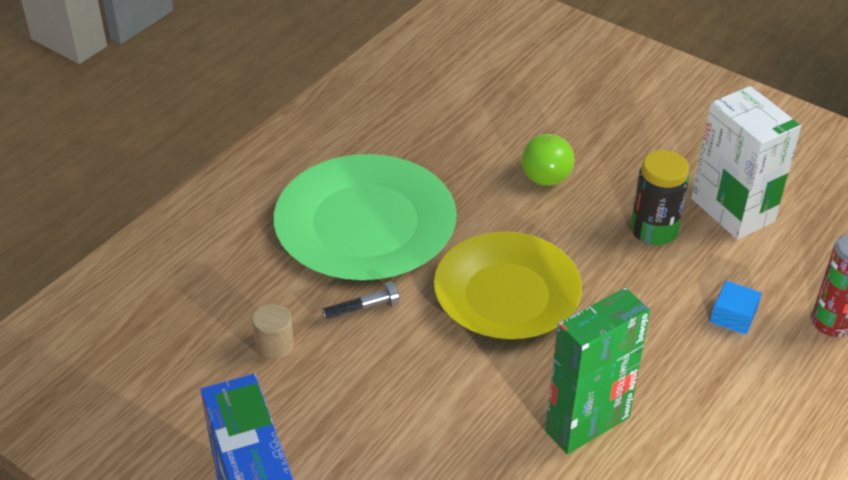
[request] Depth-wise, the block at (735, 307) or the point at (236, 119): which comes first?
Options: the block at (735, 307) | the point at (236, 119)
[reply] the block at (735, 307)
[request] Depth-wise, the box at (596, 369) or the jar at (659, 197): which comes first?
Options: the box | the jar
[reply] the box
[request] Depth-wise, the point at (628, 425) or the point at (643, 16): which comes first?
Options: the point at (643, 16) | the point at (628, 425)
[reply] the point at (628, 425)
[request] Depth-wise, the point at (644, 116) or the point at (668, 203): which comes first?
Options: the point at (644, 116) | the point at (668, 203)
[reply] the point at (668, 203)
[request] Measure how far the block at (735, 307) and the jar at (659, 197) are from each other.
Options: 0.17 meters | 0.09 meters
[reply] 0.17 meters
